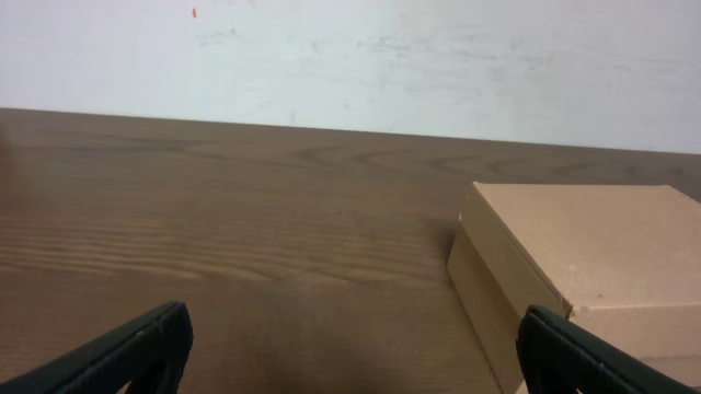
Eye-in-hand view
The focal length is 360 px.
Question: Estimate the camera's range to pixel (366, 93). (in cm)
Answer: It's 57.8 cm away.

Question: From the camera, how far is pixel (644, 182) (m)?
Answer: Maybe 0.547 m.

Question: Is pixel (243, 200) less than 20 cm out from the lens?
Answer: no

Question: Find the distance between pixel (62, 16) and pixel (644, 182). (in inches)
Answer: The distance is about 35.7 in.

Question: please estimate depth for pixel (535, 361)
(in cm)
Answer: I'd say 8.7 cm.

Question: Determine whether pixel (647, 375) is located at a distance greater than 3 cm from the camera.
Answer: yes

